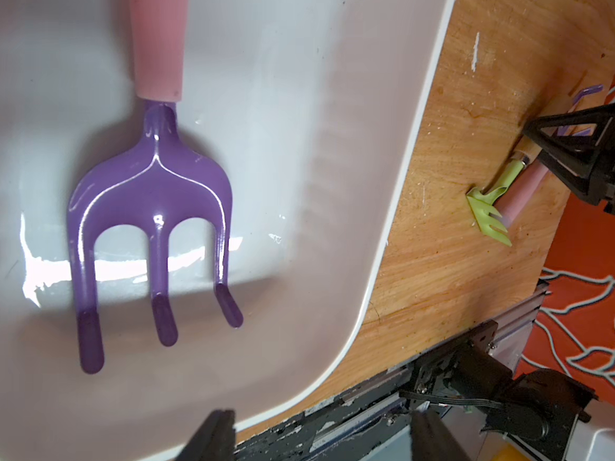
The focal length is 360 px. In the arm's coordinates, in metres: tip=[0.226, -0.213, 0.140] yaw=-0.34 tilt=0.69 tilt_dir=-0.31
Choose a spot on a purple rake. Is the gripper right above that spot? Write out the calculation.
Purple rake: pixel (151, 193)
Going straight down, the gripper lands at: (168, 250)
Offset right in the picture ≈ -0.003 m
Offset up in the picture ≈ 0.031 m
Picture right, in the arm's axes = (cos(yaw), sin(yaw)) = (cos(-0.34), sin(-0.34)) = (0.943, -0.333)
Picture up, in the arm's axes = (-sin(yaw), cos(yaw)) = (0.333, 0.943)
Move = offset right × picture right + offset up × picture up = -0.003 × (0.943, -0.333) + 0.031 × (0.333, 0.943) = (0.007, 0.030) m
Goal = tip + move = (0.226, -0.213) + (0.007, 0.030) = (0.233, -0.183) m
Distance to move = √(0.007² + 0.030²) = 0.031 m
Lined up (within 0.02 m)? 0.031 ≥ 0.02, so no
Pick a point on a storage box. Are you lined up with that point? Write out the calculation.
Storage box: pixel (327, 83)
Going straight down, the gripper lands at: (168, 250)
Offset right in the picture ≈ 0.099 m
Offset up in the picture ≈ 0.067 m
Picture right, in the arm's axes = (cos(yaw), sin(yaw)) = (cos(-0.34), sin(-0.34)) = (0.943, -0.333)
Picture up, in the arm's axes = (-sin(yaw), cos(yaw)) = (0.333, 0.943)
Move = offset right × picture right + offset up × picture up = 0.099 × (0.943, -0.333) + 0.067 × (0.333, 0.943) = (0.116, 0.030) m
Goal = tip + move = (0.226, -0.213) + (0.116, 0.030) = (0.342, -0.183) m
Distance to move = √(0.116² + 0.030²) = 0.120 m
Lined up (within 0.02 m)? 0.120 ≥ 0.02, so no
